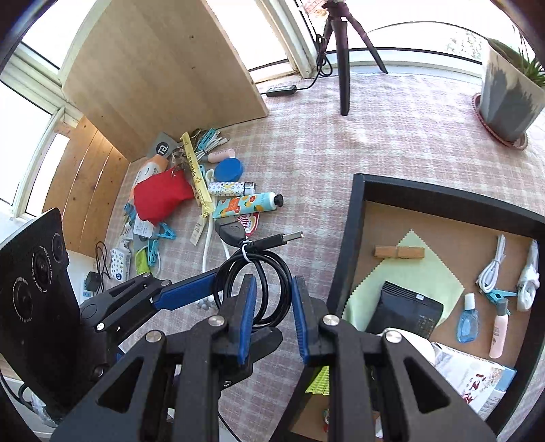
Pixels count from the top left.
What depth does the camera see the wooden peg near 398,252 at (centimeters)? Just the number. 19.6
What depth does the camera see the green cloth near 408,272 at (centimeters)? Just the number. 19.3
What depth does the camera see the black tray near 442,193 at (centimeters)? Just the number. 16.1
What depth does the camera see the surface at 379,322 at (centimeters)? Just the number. 18.2
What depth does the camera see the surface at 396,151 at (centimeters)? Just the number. 23.9
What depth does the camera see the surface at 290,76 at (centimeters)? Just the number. 37.2
